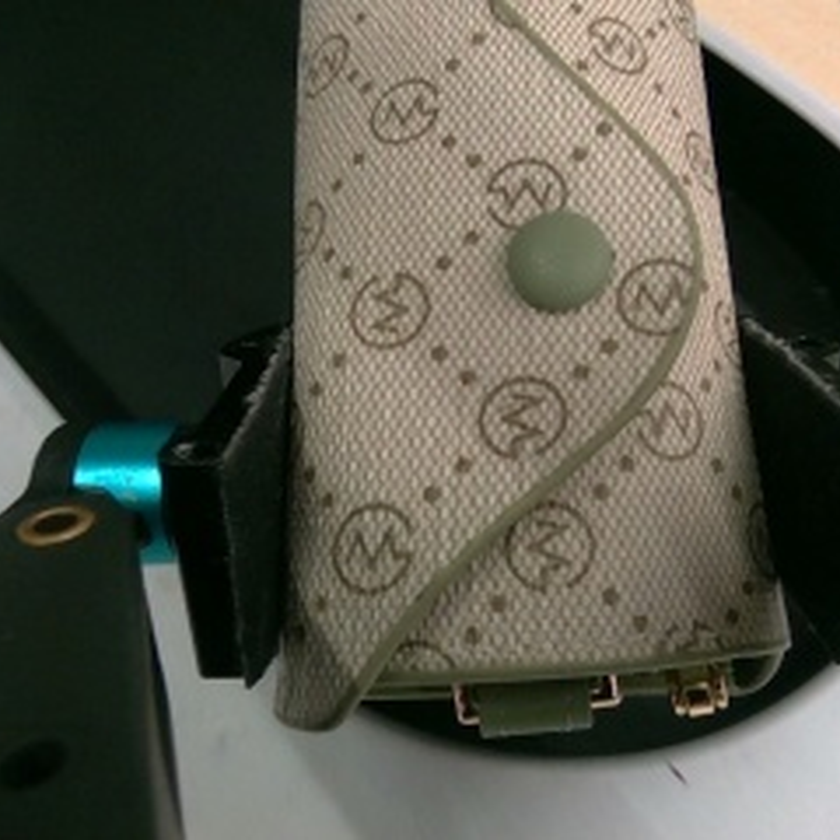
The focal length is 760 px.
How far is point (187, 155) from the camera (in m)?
0.187
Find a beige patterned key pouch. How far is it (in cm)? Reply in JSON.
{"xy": [530, 519], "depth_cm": 8.1}
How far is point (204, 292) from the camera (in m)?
0.169
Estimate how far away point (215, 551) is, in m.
0.074
